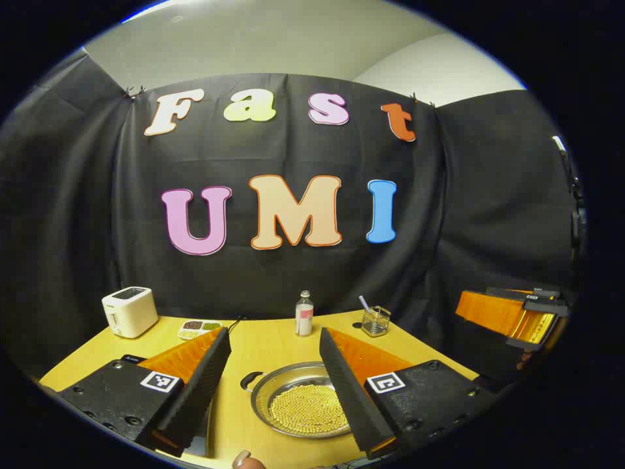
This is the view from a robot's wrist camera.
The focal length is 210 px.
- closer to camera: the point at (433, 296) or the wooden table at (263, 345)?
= wooden table at (263, 345)
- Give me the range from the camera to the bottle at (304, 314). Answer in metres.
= 0.616
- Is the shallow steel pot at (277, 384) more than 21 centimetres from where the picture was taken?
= Yes
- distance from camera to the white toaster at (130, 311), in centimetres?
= 42.1
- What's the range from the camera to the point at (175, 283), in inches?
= 27.0
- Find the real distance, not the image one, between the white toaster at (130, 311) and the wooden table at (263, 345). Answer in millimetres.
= 453
